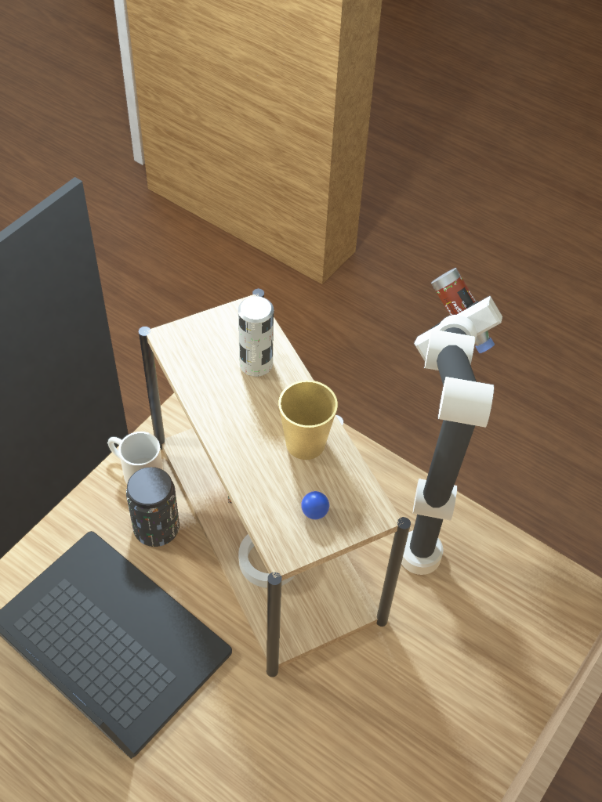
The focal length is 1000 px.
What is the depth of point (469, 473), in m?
2.603
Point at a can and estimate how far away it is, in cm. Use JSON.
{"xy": [255, 336], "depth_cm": 148.3}
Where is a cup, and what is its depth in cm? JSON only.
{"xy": [306, 411], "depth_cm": 147.8}
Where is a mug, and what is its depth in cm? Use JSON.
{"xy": [136, 452], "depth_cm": 183.1}
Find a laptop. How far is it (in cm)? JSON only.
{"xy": [112, 641], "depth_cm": 162.2}
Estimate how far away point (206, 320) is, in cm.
163.2
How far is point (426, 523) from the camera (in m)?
1.620
